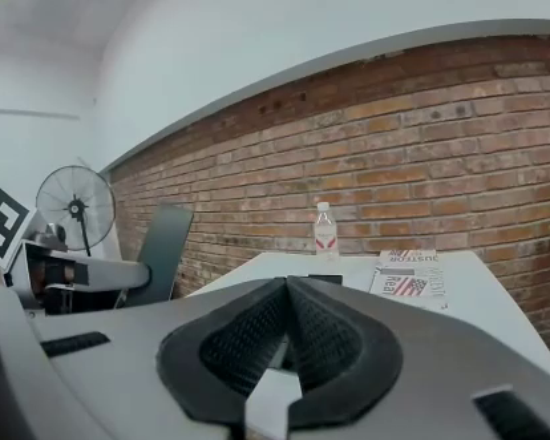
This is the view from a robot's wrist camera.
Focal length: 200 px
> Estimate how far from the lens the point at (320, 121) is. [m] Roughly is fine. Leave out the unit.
0.67
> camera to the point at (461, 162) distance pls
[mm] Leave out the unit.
461
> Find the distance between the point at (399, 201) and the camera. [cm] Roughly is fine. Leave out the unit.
59
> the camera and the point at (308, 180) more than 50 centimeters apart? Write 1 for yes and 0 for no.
1
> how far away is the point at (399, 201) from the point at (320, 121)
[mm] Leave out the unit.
399
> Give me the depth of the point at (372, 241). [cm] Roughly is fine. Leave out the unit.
67
